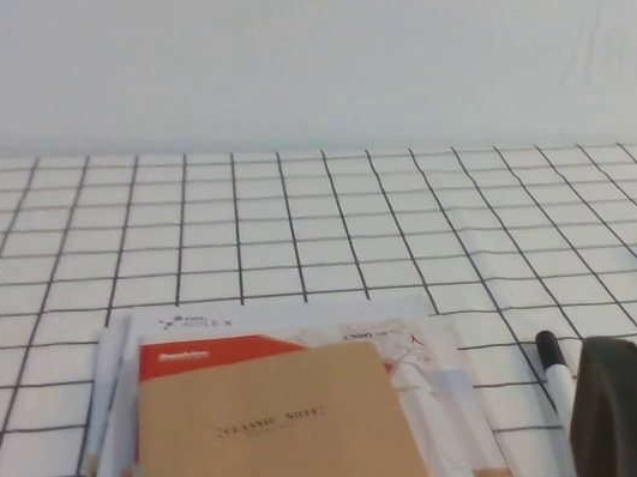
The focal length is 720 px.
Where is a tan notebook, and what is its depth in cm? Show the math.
Pixel: (300, 433)
Endpoints: (139, 429), (409, 429)
Size in the image = 409 - 139 = 270 px
Actual size ≈ 14.4 cm
Distance from the camera = focal length × actual size / size in the image = 720 × 14.4 / 270 = 38.4 cm
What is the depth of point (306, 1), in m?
0.70
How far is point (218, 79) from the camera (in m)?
0.73
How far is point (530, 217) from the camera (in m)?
0.67
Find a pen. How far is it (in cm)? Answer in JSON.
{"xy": [551, 355], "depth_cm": 48.6}
